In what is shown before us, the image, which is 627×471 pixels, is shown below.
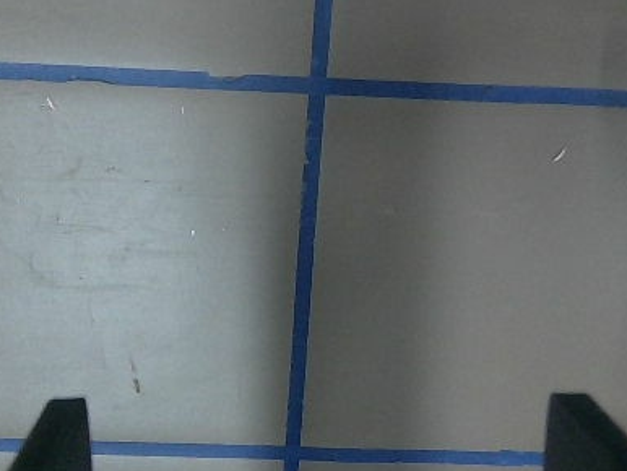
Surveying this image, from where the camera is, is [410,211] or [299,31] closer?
[299,31]

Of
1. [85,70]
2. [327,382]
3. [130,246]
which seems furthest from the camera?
[327,382]

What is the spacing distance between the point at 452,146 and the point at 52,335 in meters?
0.27

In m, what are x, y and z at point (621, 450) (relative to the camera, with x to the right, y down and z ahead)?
(0.048, 0.034, 0.123)

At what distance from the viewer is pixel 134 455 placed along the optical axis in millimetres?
492

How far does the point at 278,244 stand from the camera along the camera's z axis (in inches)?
18.26

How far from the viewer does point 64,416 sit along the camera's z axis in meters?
0.13

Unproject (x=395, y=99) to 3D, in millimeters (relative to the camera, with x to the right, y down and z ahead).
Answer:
(48, -79, 448)

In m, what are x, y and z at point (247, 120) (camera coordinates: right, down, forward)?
(-0.039, -0.067, 0.443)

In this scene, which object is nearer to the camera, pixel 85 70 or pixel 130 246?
pixel 85 70

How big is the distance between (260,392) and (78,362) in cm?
11.7

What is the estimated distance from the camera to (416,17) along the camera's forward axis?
43.7cm

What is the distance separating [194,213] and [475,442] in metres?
0.24

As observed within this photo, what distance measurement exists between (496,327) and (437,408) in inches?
2.58

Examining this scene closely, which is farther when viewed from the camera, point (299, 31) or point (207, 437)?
point (207, 437)

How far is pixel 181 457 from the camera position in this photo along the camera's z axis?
1.624 ft

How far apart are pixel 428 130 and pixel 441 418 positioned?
0.19 m

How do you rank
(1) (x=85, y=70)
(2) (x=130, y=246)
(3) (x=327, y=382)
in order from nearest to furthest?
(1) (x=85, y=70) < (2) (x=130, y=246) < (3) (x=327, y=382)

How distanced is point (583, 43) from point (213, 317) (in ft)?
0.90

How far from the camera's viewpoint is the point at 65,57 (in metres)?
0.42

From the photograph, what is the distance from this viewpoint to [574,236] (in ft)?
1.57

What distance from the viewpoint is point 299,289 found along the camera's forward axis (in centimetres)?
47.3

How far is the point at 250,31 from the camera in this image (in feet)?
1.41
